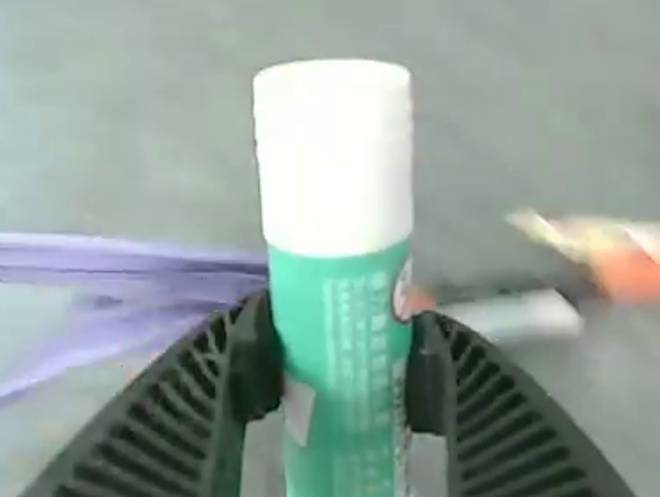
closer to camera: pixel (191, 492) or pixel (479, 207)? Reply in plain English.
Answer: Pixel (191, 492) and pixel (479, 207) differ in depth, and the closer of them is pixel (191, 492).
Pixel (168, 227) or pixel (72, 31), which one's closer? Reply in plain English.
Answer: Looking at pixel (72, 31) and pixel (168, 227), the camera sits closer to pixel (168, 227).
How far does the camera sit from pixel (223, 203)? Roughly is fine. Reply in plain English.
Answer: From the viewpoint of this photo, pixel (223, 203) is 0.43 metres away.
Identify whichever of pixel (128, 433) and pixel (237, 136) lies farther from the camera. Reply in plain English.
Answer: Of the two, pixel (128, 433) and pixel (237, 136), the farther is pixel (237, 136).
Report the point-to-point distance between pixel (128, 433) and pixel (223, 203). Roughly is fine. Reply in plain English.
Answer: Pixel (128, 433) and pixel (223, 203) are 0.33 metres apart.
